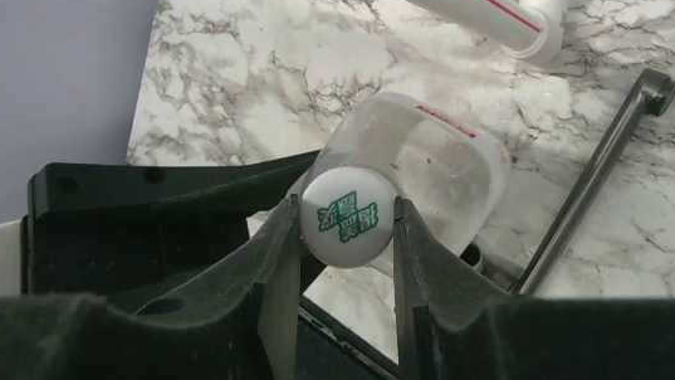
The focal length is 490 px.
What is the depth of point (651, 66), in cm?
31.9
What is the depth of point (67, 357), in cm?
3.4
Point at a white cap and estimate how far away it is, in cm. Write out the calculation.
Location: (347, 205)
Opposite edges: (342, 267), (350, 168)
Size in the image = √((350 - 342)² + (267 - 168)²) = 99 px
Physical size ≈ 3.0 cm
Distance = focal length × physical size / size in the image = 490 × 3.0 / 99 = 14.8 cm
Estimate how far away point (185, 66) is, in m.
0.623
